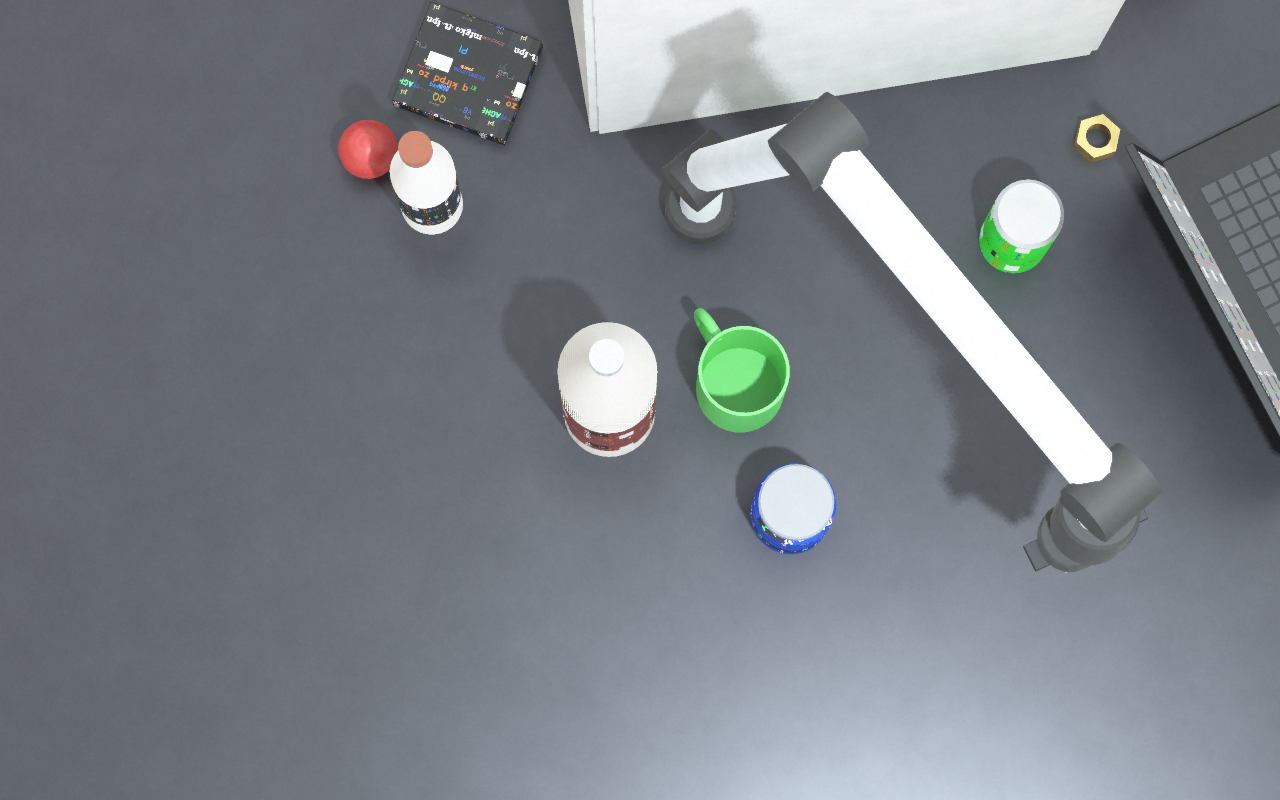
Given 5 feet, is the can at (x=1021, y=226) nearer the camera than that? (Y/N)
N

What's the depth to the bottle at (x=608, y=388)? No need to be exact.
9 feet

What is the true 3D distance from the box at (x=467, y=73) to the can at (x=1021, y=226)? No need to be exact.
2 feet

